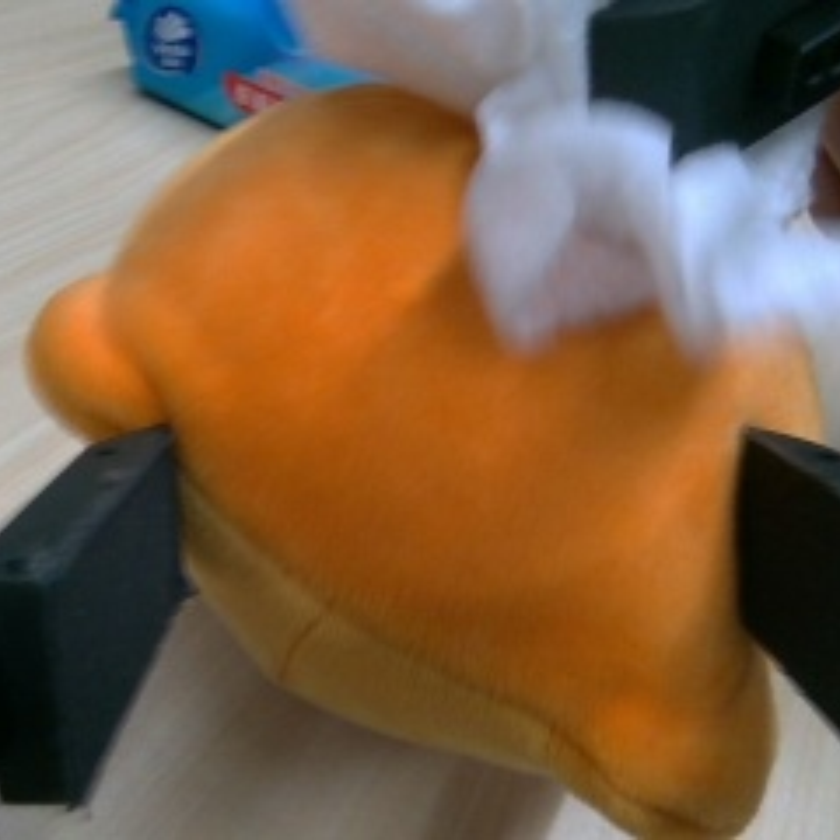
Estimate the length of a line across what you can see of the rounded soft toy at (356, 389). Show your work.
Real span ~ 9.2 cm
Opposite edges: (130, 239), (760, 657)
Apparent span = sqrt((760 - 130)**2 + (657 - 239)**2) = 756 px
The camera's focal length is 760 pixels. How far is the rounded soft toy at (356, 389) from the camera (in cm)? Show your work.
Depth = focal length * real span / apparent span = 760 * 9.2 / 756 = 9.2 cm
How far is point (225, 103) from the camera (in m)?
0.325
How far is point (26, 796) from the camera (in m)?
0.066
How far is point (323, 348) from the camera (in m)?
0.100
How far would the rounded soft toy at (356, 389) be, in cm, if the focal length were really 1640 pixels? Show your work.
Depth = focal length * real span / apparent span = 1640 * 9.2 / 756 = 20.0 cm
